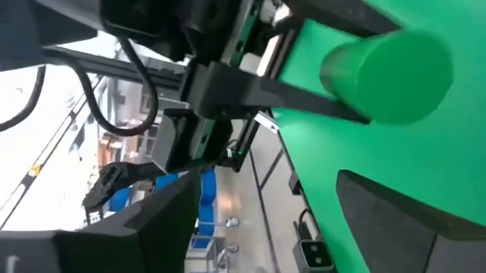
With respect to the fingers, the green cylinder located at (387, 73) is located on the right.
